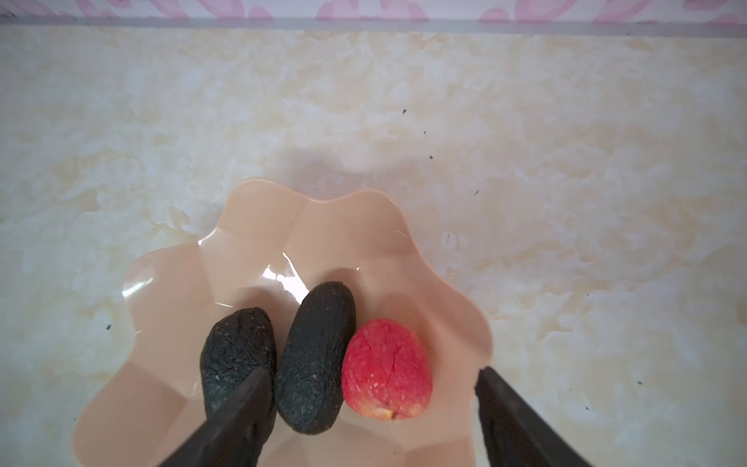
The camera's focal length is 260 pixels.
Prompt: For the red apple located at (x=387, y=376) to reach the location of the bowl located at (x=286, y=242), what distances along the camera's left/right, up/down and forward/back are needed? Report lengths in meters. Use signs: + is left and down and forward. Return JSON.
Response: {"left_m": 0.078, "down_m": -0.067, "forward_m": 0.068}

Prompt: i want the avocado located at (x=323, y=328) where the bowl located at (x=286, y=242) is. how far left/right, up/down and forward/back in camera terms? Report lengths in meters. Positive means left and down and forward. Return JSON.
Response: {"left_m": 0.036, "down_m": -0.053, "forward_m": 0.036}

